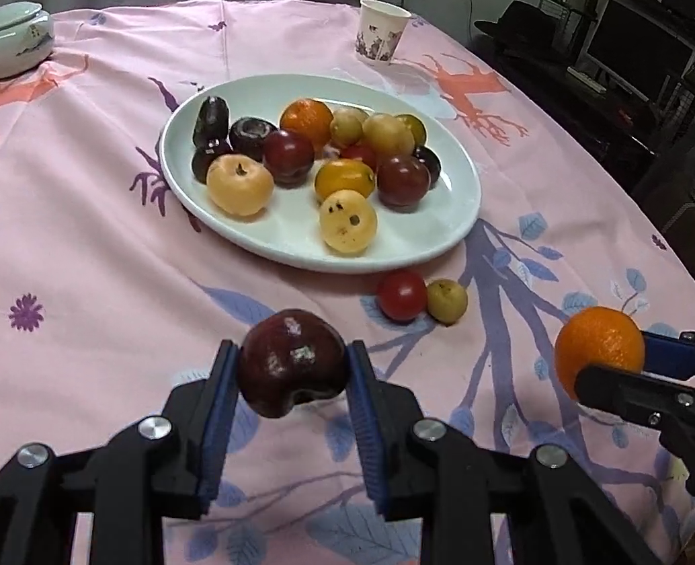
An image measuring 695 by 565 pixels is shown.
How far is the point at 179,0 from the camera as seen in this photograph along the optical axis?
2.951ft

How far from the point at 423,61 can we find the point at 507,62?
2.765 ft

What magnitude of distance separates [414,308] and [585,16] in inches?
63.07

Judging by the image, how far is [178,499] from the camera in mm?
65

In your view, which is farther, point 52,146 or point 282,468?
point 52,146

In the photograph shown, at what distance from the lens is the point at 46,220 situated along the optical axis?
239 millimetres

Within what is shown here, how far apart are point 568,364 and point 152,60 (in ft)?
1.735

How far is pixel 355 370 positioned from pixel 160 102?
1.226 feet

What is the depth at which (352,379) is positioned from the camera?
112mm

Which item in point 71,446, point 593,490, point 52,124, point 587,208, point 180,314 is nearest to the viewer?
point 593,490

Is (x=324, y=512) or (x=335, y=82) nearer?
(x=324, y=512)

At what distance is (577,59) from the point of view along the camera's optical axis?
131.6 cm

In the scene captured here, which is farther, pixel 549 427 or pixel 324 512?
pixel 549 427

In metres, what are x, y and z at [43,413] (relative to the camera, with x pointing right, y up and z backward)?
(-0.155, -0.074, -0.165)

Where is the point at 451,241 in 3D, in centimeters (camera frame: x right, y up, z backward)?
(6.9, 2.6, -26.5)

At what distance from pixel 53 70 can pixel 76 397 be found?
0.443 m

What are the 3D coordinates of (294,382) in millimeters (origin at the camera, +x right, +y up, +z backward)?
(-14, -27, -107)

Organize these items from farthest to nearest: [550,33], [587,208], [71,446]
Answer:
1. [550,33]
2. [587,208]
3. [71,446]

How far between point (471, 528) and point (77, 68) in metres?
0.574

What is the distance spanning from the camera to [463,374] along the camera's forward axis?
0.799 feet

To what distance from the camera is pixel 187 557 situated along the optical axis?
14.6cm

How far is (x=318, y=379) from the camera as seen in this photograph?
10.9 centimetres

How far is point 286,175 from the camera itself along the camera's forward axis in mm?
293
